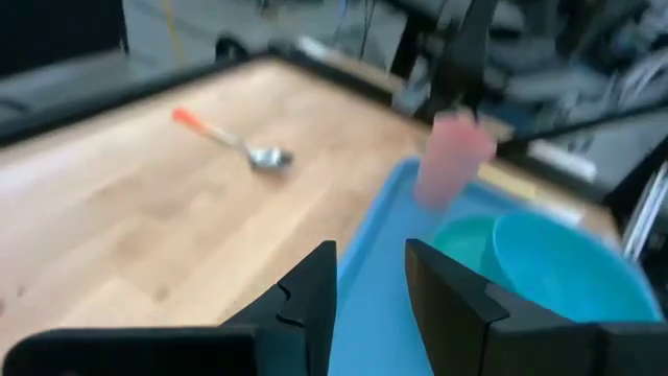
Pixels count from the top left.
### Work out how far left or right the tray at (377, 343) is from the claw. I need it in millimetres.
right 26 millimetres

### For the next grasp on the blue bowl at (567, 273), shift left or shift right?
right

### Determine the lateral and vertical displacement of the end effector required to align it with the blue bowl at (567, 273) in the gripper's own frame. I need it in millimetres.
right 241 millimetres; down 154 millimetres

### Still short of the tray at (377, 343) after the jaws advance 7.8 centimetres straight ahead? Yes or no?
yes

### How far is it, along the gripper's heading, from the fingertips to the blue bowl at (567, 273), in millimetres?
218 millimetres

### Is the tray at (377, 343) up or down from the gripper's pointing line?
down

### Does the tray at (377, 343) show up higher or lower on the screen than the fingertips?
lower

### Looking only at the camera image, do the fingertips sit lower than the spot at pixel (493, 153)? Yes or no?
yes

